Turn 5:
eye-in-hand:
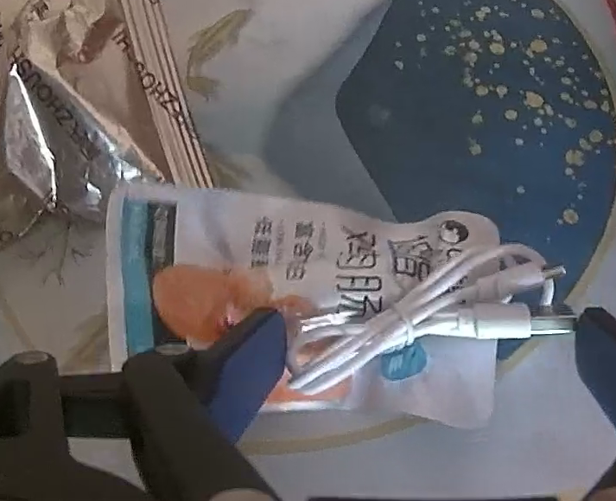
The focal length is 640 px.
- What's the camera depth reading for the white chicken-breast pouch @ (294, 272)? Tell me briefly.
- The depth is 0.163 m.
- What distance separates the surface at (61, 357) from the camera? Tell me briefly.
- It's roughly 0.197 m from the lens.
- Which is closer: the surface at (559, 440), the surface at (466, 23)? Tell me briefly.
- That's the surface at (559, 440).
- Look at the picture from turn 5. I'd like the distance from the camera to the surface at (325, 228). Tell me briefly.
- Estimated at 0.166 m.
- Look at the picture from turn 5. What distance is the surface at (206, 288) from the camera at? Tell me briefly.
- The surface at (206, 288) sits about 0.156 m away.
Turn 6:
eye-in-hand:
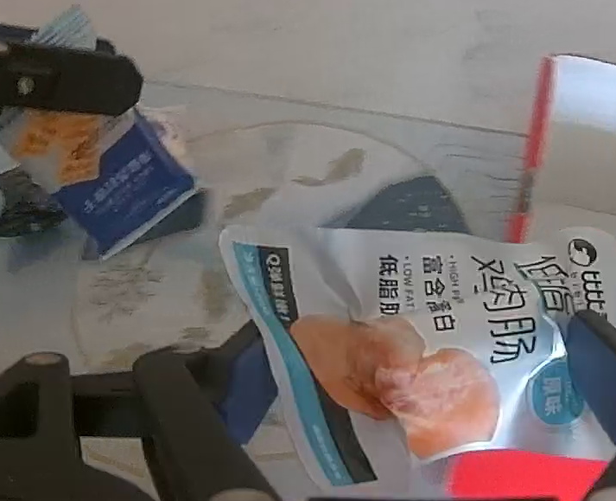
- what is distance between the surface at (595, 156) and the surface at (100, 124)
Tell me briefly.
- 0.284 m or so.
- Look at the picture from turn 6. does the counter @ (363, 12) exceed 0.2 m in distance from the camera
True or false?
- True.
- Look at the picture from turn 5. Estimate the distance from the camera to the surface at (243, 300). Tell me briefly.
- Depth: 0.157 m.
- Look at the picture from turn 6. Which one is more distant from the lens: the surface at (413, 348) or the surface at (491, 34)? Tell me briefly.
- the surface at (491, 34)
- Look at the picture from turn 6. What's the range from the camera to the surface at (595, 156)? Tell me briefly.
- About 0.352 m.
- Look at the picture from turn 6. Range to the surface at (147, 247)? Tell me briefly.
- Close to 0.403 m.
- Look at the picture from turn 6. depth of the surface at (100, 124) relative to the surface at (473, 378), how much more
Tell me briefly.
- 0.076 m behind.
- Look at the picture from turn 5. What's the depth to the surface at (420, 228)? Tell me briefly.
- It's about 0.165 m away.
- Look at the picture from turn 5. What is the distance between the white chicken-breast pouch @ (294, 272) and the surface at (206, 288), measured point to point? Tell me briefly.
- Just about 0.023 m.
